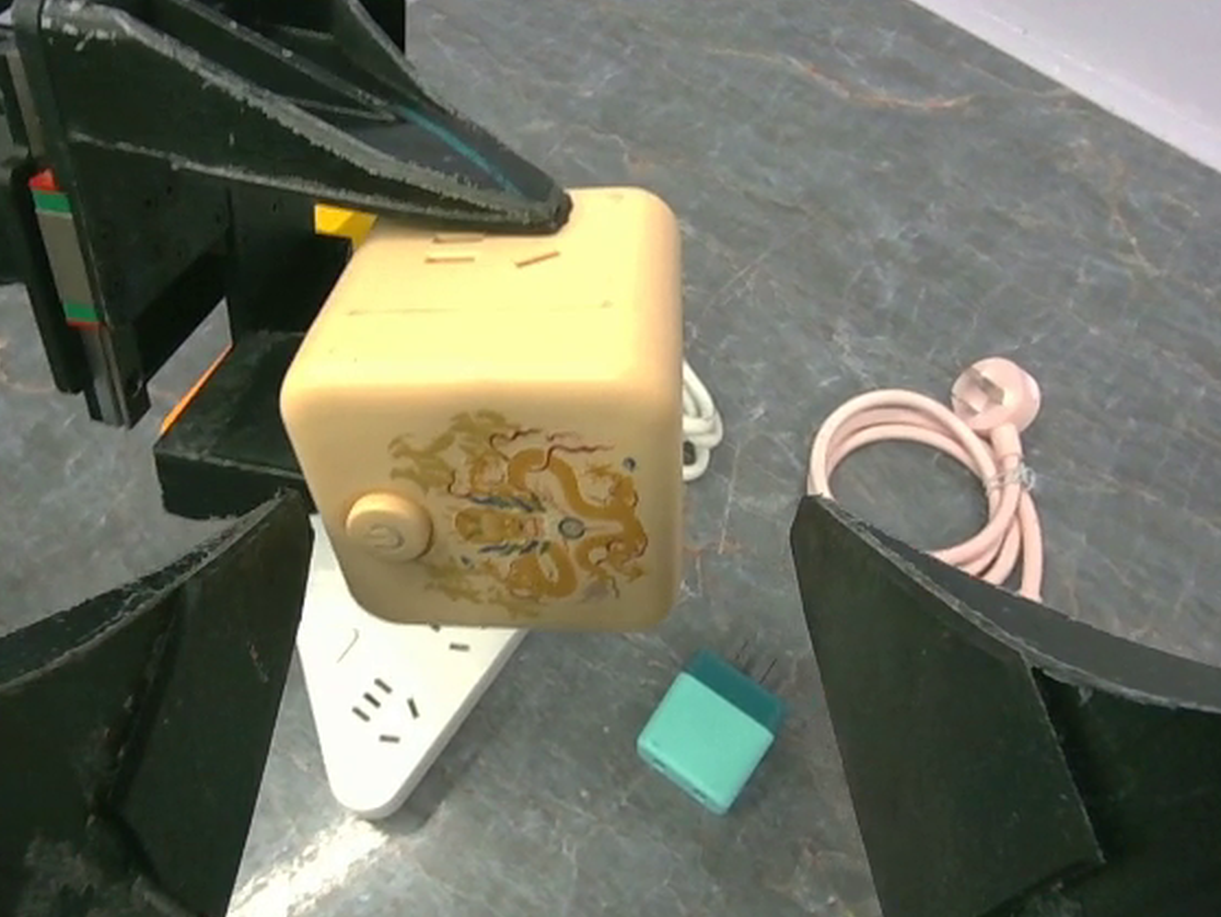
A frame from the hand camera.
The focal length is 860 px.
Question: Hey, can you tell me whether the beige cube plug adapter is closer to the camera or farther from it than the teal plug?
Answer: closer

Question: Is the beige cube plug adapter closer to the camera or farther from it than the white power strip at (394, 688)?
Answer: closer

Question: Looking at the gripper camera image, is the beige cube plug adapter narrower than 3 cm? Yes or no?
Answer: no

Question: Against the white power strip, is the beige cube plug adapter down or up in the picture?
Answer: up

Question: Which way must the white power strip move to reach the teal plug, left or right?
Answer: right

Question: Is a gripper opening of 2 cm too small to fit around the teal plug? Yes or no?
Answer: yes

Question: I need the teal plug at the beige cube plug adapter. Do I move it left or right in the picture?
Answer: left

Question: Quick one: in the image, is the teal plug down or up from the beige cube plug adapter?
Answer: down

